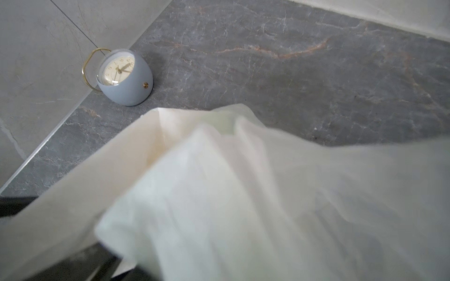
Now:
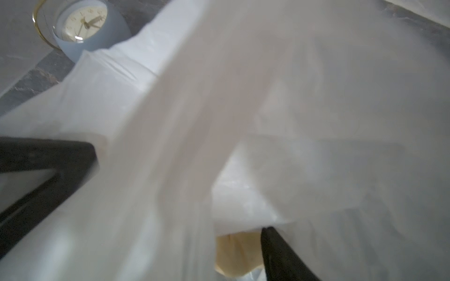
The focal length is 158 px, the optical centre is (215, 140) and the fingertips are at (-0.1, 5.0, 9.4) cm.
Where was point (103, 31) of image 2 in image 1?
[132, 75]
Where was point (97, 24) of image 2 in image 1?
[127, 69]
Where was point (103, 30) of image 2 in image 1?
[132, 74]
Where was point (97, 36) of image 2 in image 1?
[128, 79]
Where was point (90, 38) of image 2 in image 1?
[123, 81]
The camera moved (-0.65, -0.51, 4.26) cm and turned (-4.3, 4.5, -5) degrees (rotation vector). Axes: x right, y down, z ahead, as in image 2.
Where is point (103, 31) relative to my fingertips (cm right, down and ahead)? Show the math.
In image 1: (132, 75)
Lens distortion: small, but non-square pixels can throw off triangulation
Estimated depth ~ 19.0 cm
Right of the camera ~ -13.5 cm
Down from the camera ~ -12.3 cm
From the fingertips = (right, down, depth) - fingertips = (-13.5, -12.3, 19.0) - (-0.1, 5.0, 9.4) = (-13.4, -17.3, 9.6) cm
Between the fingers? no
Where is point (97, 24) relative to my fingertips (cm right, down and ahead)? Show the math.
In image 1: (127, 69)
Lens distortion: small
Without the rotation = (127, 69) rotated by (4.3, -4.5, 5) degrees = (114, 41)
Parallax in x = 114 - 97 = 17 px
Pixels from centre = 114 - 215 = -101 px
Depth = (focal length * move right - pixels from centre * move ahead) / parallax = (158 * (-0.65) - (-101) * 4.26) / 17 = (-102.7 - (-430.26)) / 17 = 327.56 / 17 = 19.3 cm
Right of the camera ~ -14.5 cm
Down from the camera ~ -13.4 cm
From the fingertips = (right, down, depth) - fingertips = (-14.5, -13.4, 19.3) - (-0.1, 5.0, 9.4) = (-14.4, -18.4, 9.9) cm
Between the fingers? no
